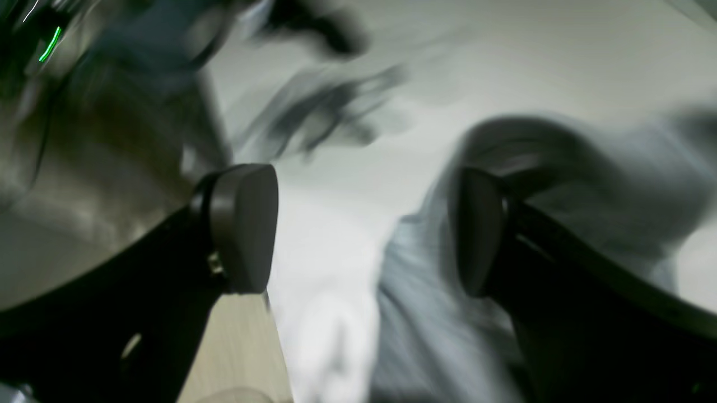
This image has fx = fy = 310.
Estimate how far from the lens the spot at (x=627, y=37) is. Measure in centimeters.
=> 38.3 centimeters
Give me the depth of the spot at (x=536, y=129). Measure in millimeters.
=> 343 millimeters
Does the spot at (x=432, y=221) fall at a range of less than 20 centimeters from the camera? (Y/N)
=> N
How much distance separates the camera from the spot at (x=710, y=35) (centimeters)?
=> 36.1 centimeters
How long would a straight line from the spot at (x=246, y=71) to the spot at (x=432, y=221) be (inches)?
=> 15.4 inches
